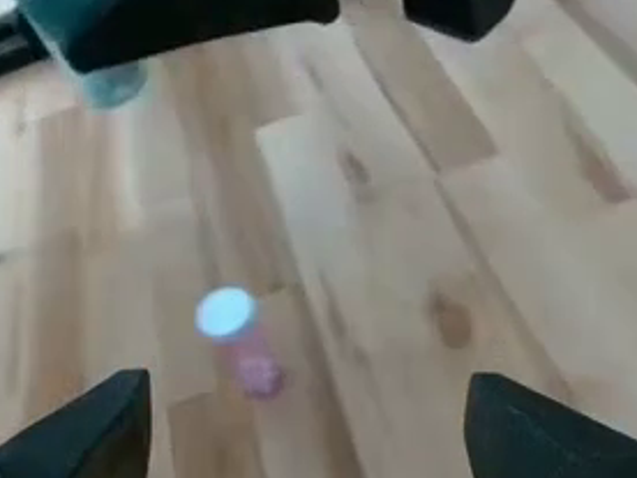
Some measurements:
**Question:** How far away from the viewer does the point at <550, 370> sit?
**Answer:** Close to 34.8 cm.

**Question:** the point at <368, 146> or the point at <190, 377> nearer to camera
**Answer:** I'd say the point at <190, 377>.

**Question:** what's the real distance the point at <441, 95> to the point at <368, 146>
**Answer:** It comes to 6.1 cm.

